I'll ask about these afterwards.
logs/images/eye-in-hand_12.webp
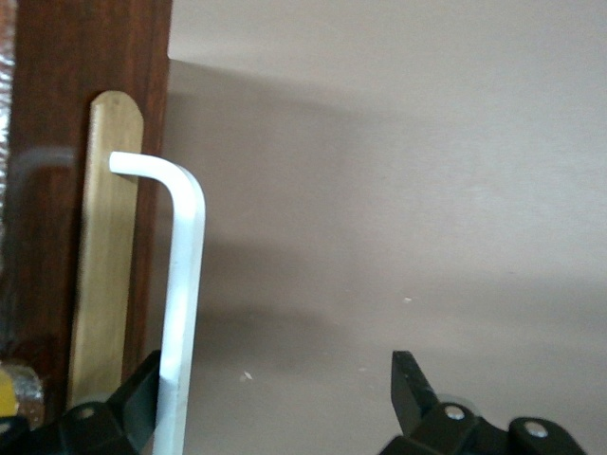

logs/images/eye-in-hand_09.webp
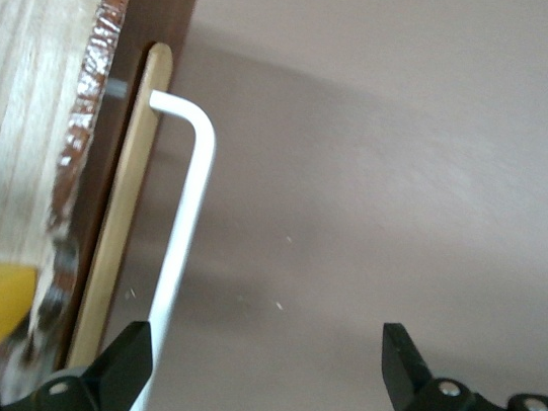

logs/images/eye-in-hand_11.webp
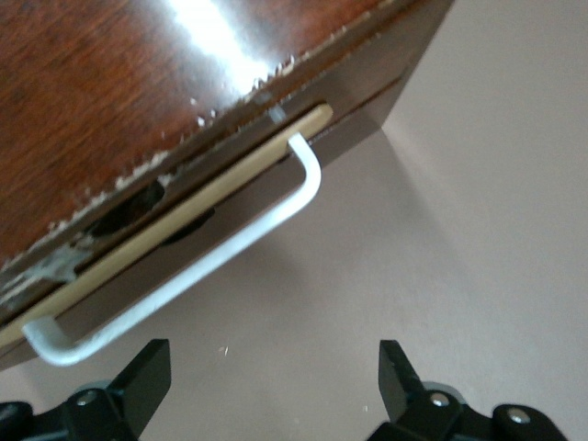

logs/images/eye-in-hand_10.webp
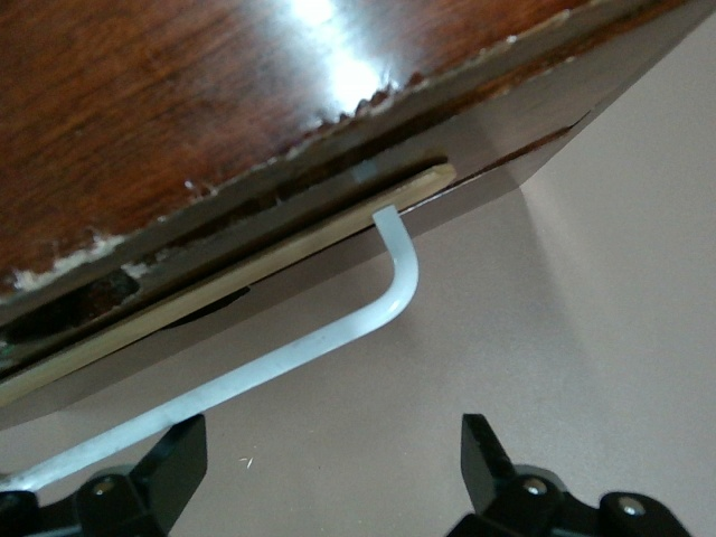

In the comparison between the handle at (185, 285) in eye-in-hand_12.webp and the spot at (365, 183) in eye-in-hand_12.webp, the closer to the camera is the handle at (185, 285) in eye-in-hand_12.webp.
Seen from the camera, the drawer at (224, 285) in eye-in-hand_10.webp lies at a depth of 12.9 cm.
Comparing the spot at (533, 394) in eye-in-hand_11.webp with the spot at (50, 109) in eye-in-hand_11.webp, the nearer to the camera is the spot at (50, 109) in eye-in-hand_11.webp.
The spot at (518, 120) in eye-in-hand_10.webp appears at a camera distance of 11.4 cm.
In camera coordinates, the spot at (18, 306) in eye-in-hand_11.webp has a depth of 15.3 cm.
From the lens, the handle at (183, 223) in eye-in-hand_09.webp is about 16.3 cm away.
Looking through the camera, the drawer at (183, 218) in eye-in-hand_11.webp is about 17.6 cm away.
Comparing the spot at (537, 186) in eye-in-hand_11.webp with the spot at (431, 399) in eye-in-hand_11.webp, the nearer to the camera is the spot at (431, 399) in eye-in-hand_11.webp.
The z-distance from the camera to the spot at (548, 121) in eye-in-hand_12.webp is 25.6 cm.
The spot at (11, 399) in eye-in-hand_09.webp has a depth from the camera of 14.1 cm.
